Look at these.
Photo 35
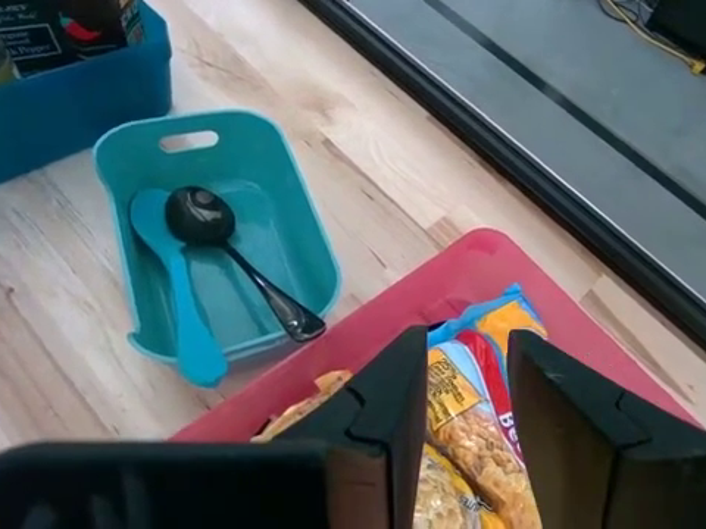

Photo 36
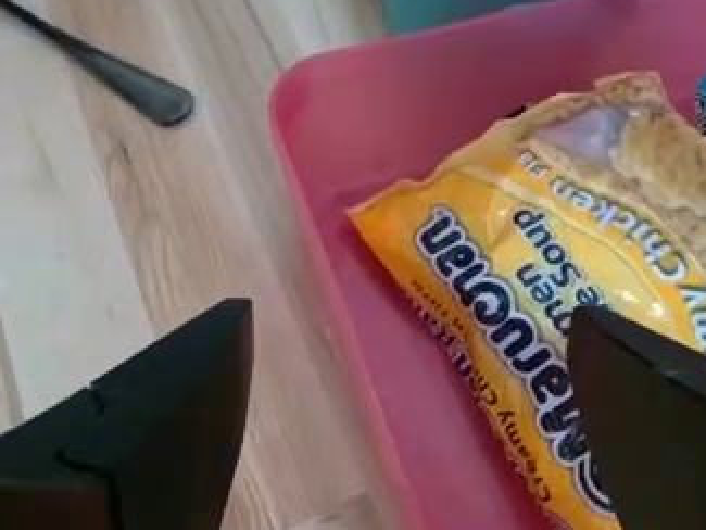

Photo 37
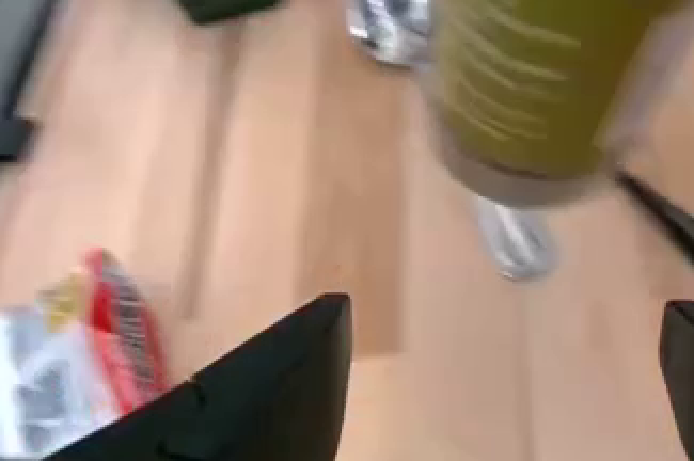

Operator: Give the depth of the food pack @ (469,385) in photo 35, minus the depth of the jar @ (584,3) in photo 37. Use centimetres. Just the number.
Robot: 15.8
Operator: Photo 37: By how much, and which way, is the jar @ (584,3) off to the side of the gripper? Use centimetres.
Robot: right 0.7
